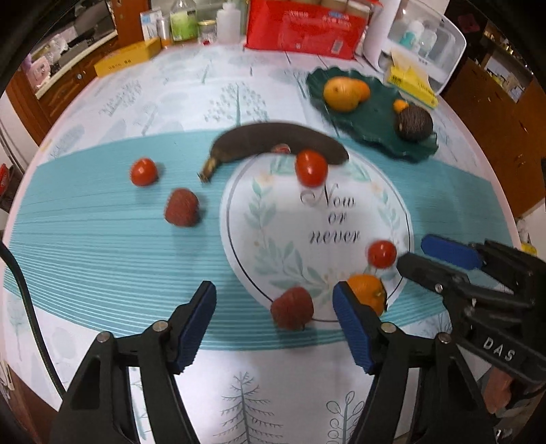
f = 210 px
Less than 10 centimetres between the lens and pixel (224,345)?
No.

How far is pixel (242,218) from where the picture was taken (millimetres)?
About 182 millimetres.

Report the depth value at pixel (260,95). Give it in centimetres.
Depth: 26 centimetres.

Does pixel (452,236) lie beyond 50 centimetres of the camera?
No.

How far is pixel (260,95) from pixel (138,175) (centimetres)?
I'd say 21 centimetres.

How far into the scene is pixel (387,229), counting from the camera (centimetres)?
It's about 20 centimetres away.

